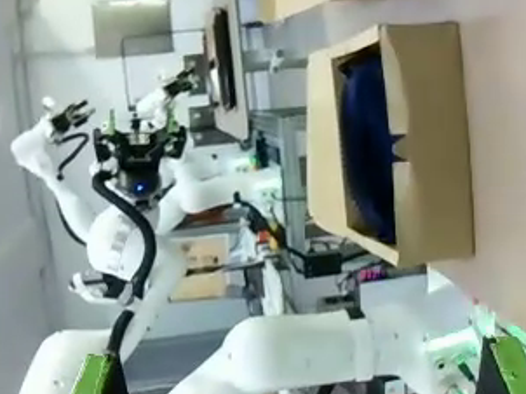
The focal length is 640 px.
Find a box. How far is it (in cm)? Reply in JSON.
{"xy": [424, 65], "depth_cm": 59.7}
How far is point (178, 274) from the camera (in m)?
1.084
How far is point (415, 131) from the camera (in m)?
0.601
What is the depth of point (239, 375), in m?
0.862
